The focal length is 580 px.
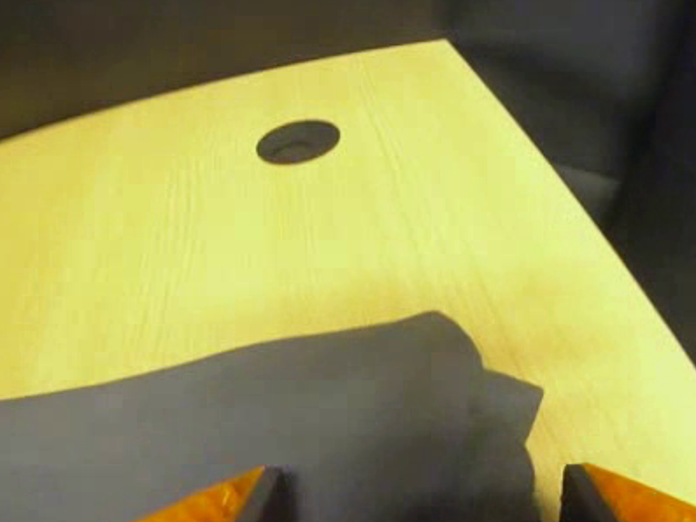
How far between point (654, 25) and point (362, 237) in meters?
0.323

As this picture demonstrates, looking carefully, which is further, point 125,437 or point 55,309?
point 55,309

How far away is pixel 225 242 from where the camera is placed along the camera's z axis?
0.275 m

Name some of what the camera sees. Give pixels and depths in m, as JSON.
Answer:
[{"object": "yellow wooden table", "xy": [195, 226], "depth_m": 0.288}]

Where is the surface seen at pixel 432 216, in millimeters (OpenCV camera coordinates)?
(40, -24, 262)

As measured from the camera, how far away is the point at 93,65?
1.281 feet

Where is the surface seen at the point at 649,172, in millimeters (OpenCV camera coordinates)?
(250, -83, 415)

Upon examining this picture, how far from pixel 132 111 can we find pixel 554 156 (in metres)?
0.369

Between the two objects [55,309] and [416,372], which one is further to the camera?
[55,309]

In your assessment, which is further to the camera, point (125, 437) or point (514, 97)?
point (514, 97)

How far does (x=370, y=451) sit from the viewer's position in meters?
0.169

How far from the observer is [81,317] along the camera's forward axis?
250 mm

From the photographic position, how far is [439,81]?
1.215ft

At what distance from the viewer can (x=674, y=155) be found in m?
0.379

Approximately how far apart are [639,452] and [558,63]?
36.7 cm

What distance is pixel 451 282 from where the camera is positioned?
22.9 centimetres

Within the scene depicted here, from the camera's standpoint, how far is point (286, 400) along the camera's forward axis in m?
0.189

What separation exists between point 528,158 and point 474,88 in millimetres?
100
